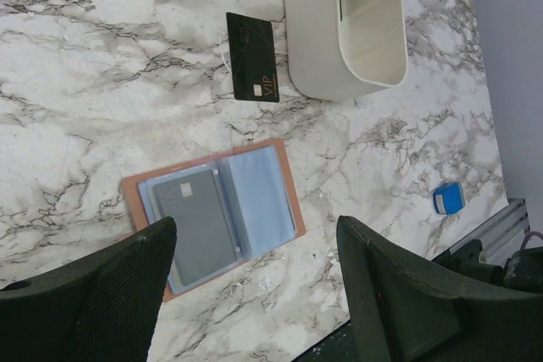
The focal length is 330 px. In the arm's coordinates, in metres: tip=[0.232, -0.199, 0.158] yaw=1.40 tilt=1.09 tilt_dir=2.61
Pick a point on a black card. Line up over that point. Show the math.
Black card: pixel (249, 30)
Spot straight below the gripper: (159, 220)
Gap right in the image ≈ 0.080 m
Gap up in the image ≈ 0.187 m
Image right, in the arm's axes = (cos(yaw), sin(yaw)) = (cos(1.40), sin(1.40)) = (0.170, 0.985)
Image up, in the arm's axes = (-sin(yaw), cos(yaw)) = (-0.985, 0.170)
Move = gap right × image right + gap up × image up = 0.080 × (0.170, 0.985) + 0.187 × (-0.985, 0.170) = (-0.171, 0.111) m
New position = tip + move = (0.232, -0.199) + (-0.171, 0.111) = (0.061, -0.088) m
Length of the move = √((-0.171)² + 0.111²) = 0.204 m
Already lined up (within 0.02 m)? 0.204 ≥ 0.02, so no
